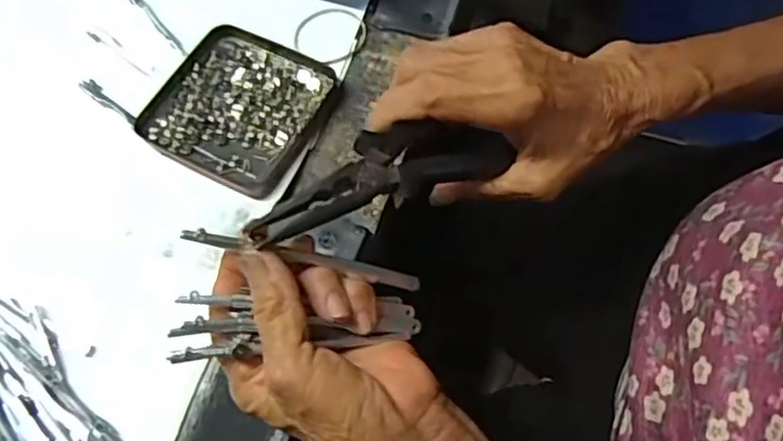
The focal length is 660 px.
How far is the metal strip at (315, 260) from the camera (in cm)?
28.1
